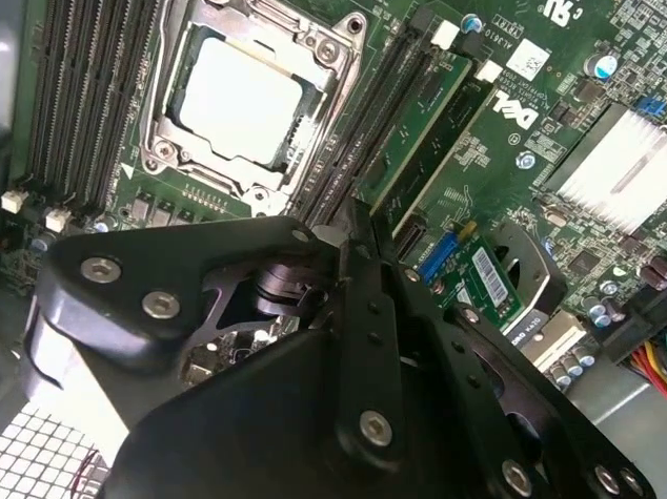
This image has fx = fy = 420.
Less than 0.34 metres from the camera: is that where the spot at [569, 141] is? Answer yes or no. Yes
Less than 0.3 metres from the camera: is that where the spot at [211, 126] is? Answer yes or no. Yes
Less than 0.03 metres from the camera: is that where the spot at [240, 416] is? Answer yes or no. No
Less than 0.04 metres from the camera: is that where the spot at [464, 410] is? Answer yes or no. No
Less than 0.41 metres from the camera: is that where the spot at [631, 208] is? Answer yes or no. Yes
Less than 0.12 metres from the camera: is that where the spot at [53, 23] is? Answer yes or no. No
